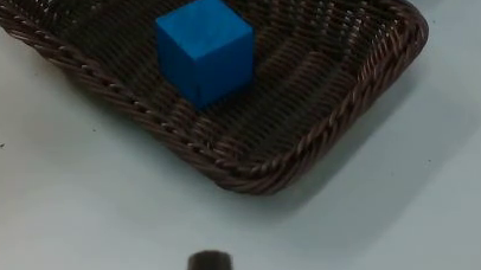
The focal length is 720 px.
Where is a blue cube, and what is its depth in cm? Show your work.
Location: (205, 50)
Edges: (183, 6), (230, 94)
Size in the image = √((230 − 183)² + (94 − 6)²) = 100 px
True size ≈ 7.0 cm
Depth = focal length × true size ÷ size in the image = 720 × 7.0 ÷ 100 = 50.4 cm
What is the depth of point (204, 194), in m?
0.47
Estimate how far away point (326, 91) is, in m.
0.51
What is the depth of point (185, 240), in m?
0.45
